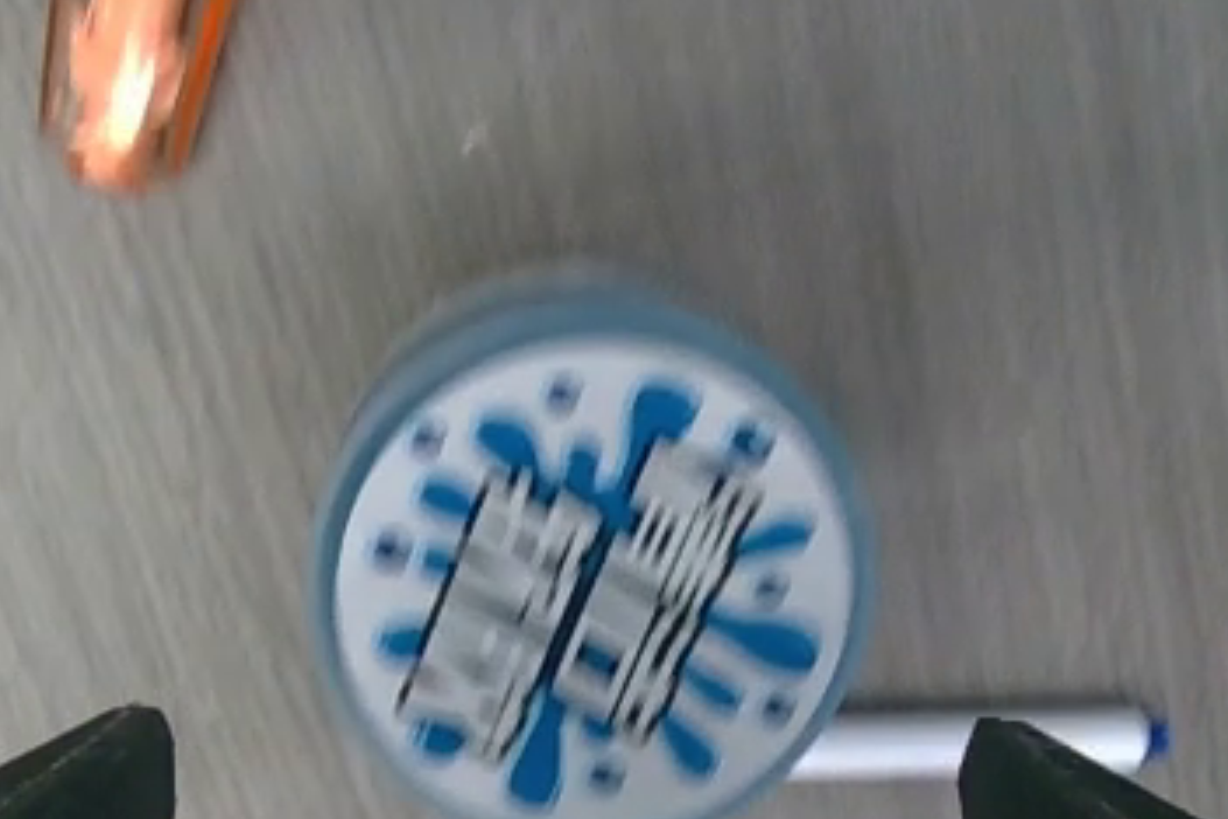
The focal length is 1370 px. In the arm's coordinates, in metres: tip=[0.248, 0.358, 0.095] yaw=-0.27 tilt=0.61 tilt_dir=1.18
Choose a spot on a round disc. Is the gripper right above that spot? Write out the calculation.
Round disc: pixel (593, 551)
Going straight down, the gripper lands at: (555, 711)
Gap right in the image ~ 0.004 m
Gap up in the image ~ 0.019 m
Image right, in the arm's axes = (cos(yaw), sin(yaw)) = (cos(-0.27), sin(-0.27)) = (0.964, -0.267)
Image up, in the arm's axes = (-sin(yaw), cos(yaw)) = (0.267, 0.964)
Move = gap right * image right + gap up * image up = 0.004 * (0.964, -0.267) + 0.019 * (0.267, 0.964) = (0.009, 0.017) m
Target = tip + move = (0.248, 0.358) + (0.009, 0.017) = (0.257, 0.375) m
Distance to move = sqrt(0.009**2 + 0.017**2) = 0.019 m
Lined up (within 0.02 m)? 0.019 < 0.02, so yes
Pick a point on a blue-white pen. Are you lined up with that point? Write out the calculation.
Blue-white pen: pixel (890, 747)
Going straight down, the gripper lands at: (555, 711)
Gap right in the image ~ 0.060 m
Gap up in the image ~ -0.032 m
Image right, in the arm's axes = (cos(yaw), sin(yaw)) = (cos(-0.27), sin(-0.27)) = (0.964, -0.267)
Image up, in the arm's axes = (-sin(yaw), cos(yaw)) = (0.267, 0.964)
Move = gap right * image right + gap up * image up = 0.060 * (0.964, -0.267) + (-0.032) * (0.267, 0.964) = (0.049, -0.047) m
Target = tip + move = (0.248, 0.358) + (0.049, -0.047) = (0.297, 0.311) m
Distance to move = sqrt(0.049**2 + (-0.047)**2) = 0.068 m
Lined up (within 0.02 m)? 0.068 >= 0.02, so no
